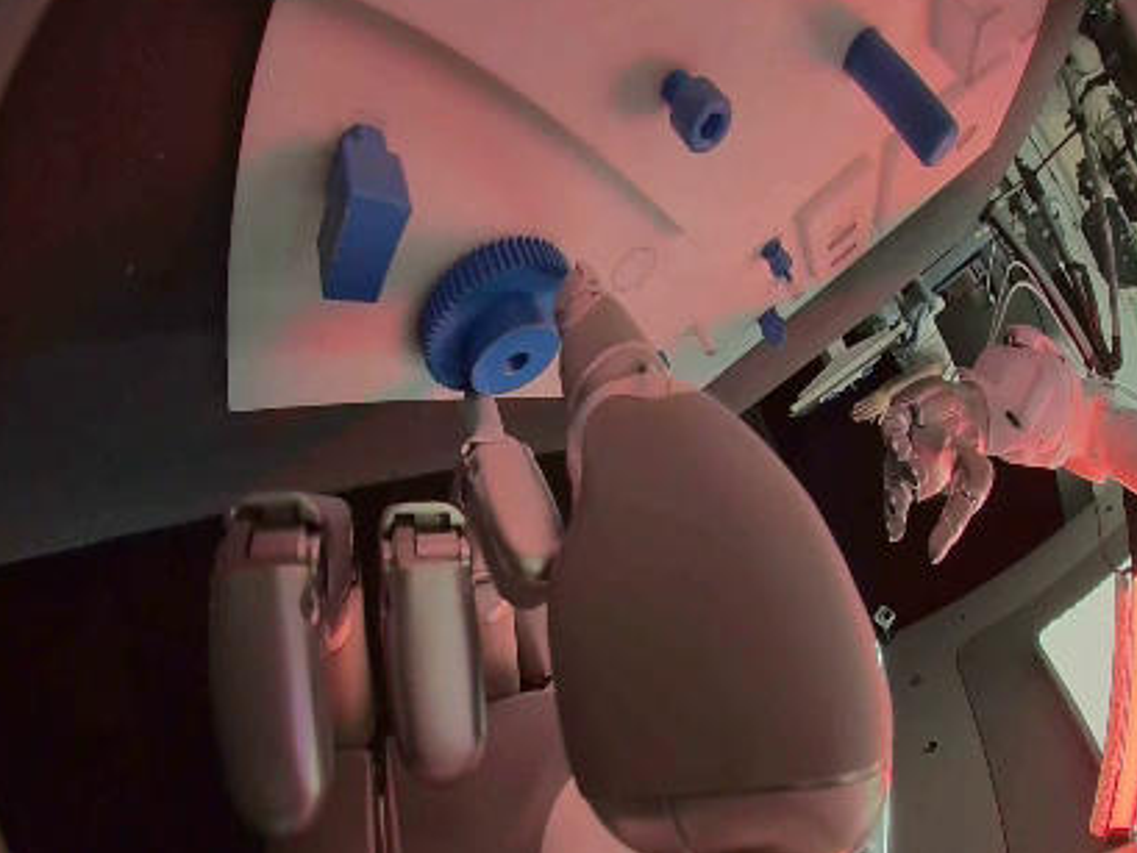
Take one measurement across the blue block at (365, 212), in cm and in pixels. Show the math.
Actual span ≈ 3.0 cm
Edge pixels: (353, 300), (377, 129)
Apparent span = √((377 − 353)² + (300 − 129)²) = 173 px
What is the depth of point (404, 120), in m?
0.064
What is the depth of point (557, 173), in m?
0.097
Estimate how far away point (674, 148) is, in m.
0.089
